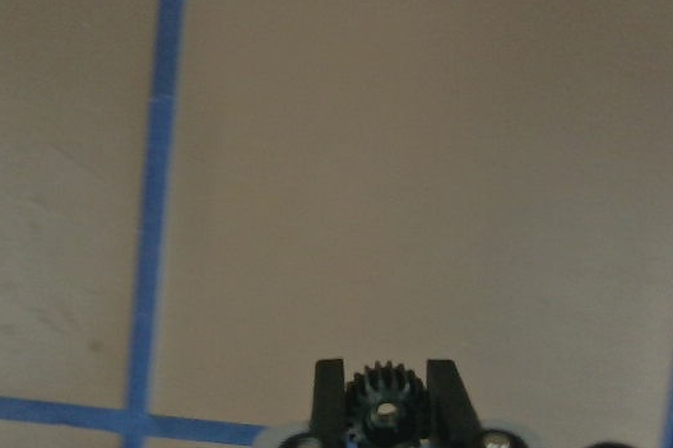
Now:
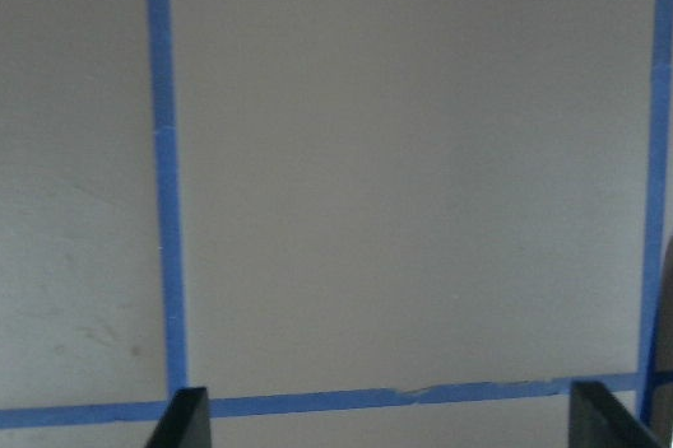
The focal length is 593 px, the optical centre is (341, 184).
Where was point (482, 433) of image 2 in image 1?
out of view
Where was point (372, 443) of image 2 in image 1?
out of view
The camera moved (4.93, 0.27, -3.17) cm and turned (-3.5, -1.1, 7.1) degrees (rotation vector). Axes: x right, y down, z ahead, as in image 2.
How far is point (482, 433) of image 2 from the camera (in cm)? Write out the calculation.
In image 1: out of view, so can't triangulate
Estimated depth: about 32.3 cm
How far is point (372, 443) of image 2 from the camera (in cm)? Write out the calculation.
In image 1: out of view, so can't triangulate
Estimated depth: about 31.7 cm
